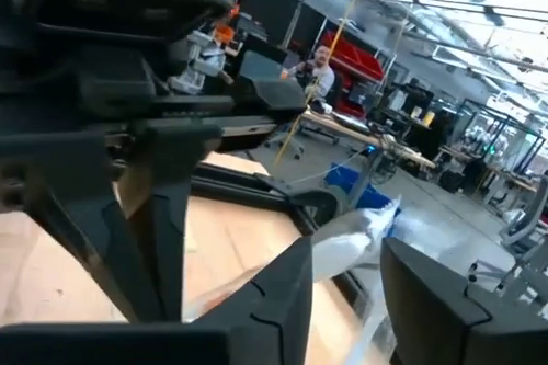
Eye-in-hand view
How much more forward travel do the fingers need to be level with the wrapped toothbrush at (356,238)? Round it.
It's 3 centimetres.

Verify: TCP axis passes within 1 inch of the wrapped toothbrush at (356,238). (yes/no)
yes

